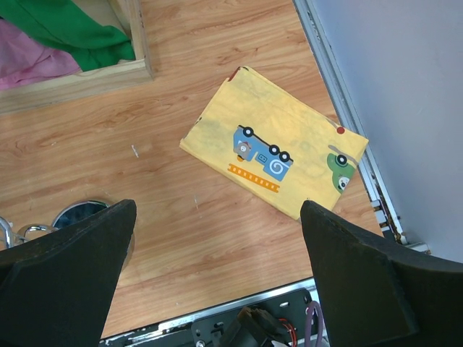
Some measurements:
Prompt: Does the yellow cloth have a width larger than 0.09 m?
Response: Yes

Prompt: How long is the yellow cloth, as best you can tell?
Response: About 0.282 m

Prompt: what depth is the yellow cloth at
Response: About 0.510 m

